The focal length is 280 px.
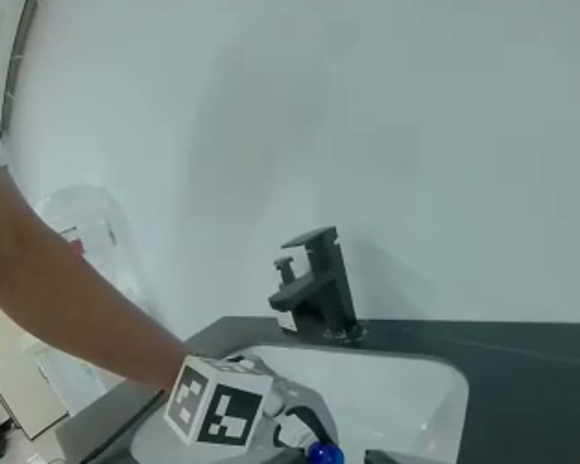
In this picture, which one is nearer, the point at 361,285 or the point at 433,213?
the point at 433,213

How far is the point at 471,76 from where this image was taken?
1.022 ft

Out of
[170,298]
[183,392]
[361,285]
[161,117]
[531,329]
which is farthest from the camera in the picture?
[170,298]

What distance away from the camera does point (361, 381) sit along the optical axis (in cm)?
36.4

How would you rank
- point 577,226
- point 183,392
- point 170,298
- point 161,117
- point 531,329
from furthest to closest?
point 170,298 → point 161,117 → point 531,329 → point 577,226 → point 183,392

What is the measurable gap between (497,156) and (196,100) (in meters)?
0.579

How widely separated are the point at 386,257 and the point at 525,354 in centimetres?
24.8

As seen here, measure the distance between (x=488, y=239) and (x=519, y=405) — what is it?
0.227 meters

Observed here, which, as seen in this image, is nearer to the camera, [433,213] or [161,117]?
[433,213]

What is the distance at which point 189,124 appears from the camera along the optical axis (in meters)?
0.637

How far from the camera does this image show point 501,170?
30.9 centimetres

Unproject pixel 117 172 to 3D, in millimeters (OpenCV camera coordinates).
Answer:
(-565, -214, 892)

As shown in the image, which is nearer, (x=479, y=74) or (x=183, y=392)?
(x=183, y=392)

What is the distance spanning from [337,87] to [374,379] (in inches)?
17.66

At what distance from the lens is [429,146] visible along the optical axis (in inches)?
14.35

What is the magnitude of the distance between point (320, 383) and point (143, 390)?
0.331 metres

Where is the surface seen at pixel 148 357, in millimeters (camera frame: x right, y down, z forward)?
(-156, 126, 267)

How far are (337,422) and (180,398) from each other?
28.6 centimetres

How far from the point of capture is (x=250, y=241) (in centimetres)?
60.2

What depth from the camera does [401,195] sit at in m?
0.400

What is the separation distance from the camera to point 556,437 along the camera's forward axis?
127 millimetres

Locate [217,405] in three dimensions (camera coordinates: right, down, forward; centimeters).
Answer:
(-6.4, 13.6, 19.6)

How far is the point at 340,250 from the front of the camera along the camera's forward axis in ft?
1.434
